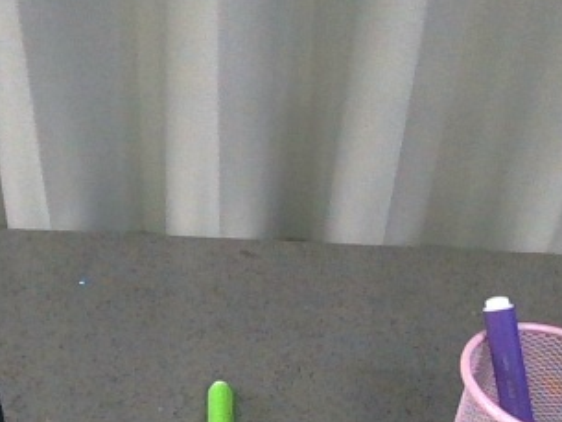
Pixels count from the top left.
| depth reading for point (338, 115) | 64 cm |
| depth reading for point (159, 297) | 57 cm |
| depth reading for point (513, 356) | 38 cm |
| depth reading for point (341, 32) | 61 cm |
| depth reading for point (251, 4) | 56 cm |
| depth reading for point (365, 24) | 59 cm |
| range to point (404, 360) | 52 cm |
